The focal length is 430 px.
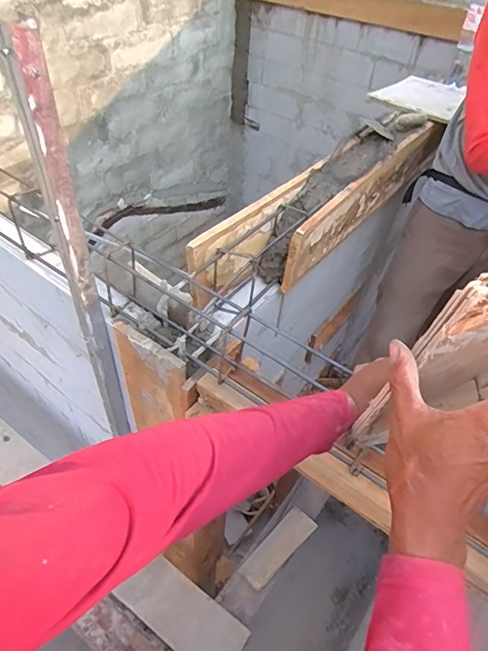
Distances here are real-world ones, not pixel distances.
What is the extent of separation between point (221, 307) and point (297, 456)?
19.47 inches

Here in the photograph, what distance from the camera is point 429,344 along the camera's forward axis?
32.4cm

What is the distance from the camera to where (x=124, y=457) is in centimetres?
34.0

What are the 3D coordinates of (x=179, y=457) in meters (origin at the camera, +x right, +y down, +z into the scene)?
(-0.056, 0.113, 0.365)

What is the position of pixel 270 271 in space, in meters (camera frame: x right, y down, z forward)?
(0.061, -0.124, 0.972)

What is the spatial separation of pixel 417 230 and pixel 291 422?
3.078 feet

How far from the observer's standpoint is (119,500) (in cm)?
31.2

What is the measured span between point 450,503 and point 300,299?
0.824m

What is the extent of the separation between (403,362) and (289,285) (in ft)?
2.048

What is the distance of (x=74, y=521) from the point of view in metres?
0.280

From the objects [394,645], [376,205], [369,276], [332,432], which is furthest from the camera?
[369,276]

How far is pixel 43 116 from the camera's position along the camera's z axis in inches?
22.04

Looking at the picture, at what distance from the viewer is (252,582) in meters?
1.324

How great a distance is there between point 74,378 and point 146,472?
44.54 inches

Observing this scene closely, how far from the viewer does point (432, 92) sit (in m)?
1.458

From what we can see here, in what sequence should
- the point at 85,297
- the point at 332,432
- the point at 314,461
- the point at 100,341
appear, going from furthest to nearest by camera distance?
1. the point at 100,341
2. the point at 85,297
3. the point at 314,461
4. the point at 332,432

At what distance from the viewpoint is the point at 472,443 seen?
0.950 ft

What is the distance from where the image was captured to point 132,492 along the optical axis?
32.2 centimetres

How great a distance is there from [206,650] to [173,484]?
3.544 ft

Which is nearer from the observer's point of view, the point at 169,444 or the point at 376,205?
the point at 169,444

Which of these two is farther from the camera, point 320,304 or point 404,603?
point 320,304

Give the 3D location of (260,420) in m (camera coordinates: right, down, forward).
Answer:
(0.017, 0.095, 0.425)

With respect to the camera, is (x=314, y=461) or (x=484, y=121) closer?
(x=314, y=461)
